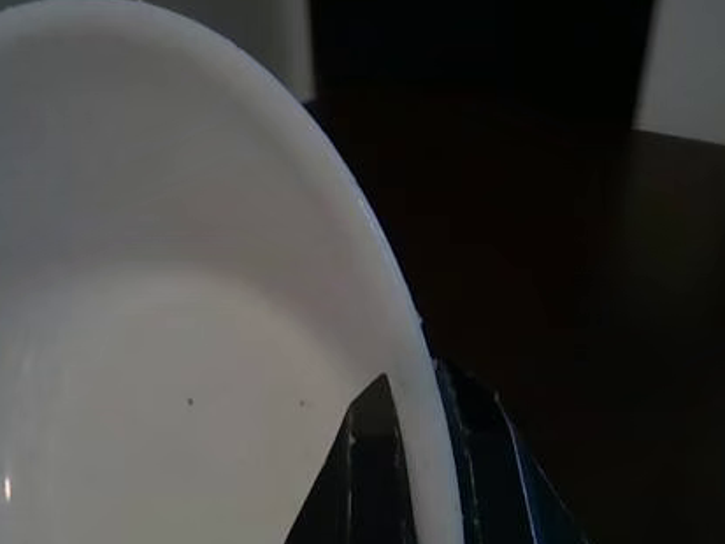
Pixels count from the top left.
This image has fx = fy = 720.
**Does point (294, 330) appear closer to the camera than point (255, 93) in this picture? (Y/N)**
N

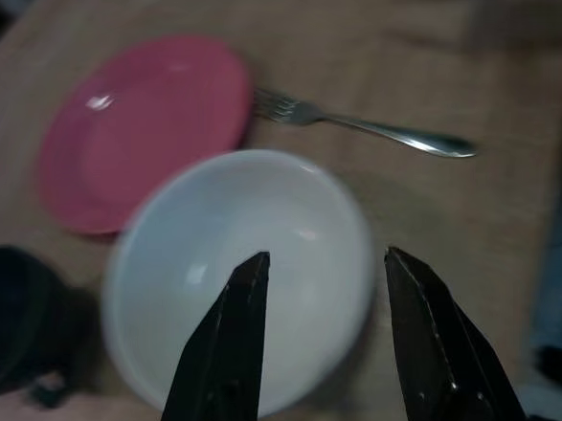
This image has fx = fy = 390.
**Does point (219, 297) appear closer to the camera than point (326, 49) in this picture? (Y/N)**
Y

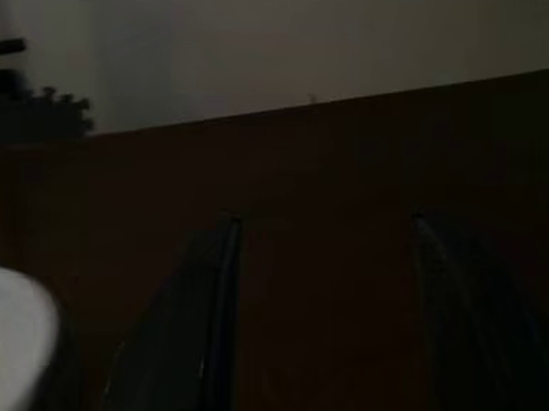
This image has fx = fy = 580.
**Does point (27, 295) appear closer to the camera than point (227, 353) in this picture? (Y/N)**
N

